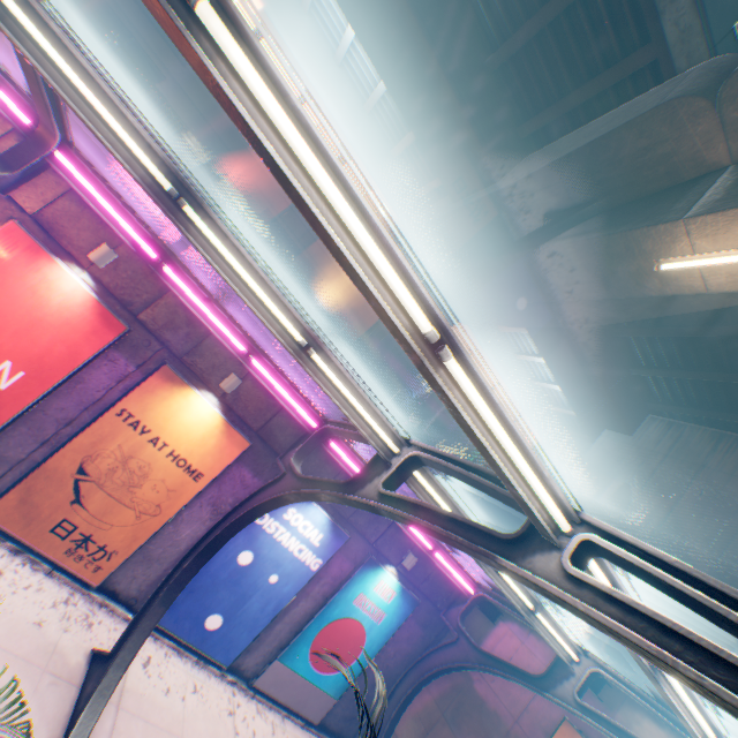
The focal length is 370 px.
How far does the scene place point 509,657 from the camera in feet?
34.8

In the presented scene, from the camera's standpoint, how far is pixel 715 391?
11648mm

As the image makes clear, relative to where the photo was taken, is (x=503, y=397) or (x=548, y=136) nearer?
(x=548, y=136)

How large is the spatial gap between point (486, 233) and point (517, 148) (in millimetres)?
2316

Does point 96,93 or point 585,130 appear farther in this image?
point 585,130

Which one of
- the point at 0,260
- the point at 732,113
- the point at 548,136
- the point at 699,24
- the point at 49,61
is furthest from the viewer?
the point at 548,136

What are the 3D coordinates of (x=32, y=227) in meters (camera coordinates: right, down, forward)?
(-6.32, -2.65, 6.93)

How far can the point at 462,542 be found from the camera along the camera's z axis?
12.7 ft

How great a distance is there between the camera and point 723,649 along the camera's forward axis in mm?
2215

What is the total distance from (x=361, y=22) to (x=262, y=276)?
927cm

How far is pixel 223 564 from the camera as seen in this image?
895 cm

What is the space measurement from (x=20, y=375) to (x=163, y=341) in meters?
2.49

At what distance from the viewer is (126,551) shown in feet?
26.6

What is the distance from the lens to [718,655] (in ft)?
7.27

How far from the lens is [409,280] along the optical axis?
247 cm

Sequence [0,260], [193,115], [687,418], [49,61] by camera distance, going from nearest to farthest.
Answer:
[49,61] < [0,260] < [687,418] < [193,115]

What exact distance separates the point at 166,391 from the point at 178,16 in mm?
7428

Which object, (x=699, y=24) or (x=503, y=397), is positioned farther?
(x=503, y=397)

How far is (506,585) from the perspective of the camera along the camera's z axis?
7301 mm

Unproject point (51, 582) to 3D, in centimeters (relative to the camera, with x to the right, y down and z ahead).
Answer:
(-644, 434, 748)

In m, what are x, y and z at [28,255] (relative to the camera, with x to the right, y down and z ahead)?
(-6.33, -2.11, 6.85)

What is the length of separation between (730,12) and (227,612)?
674 inches

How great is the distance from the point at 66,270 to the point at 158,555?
642 centimetres
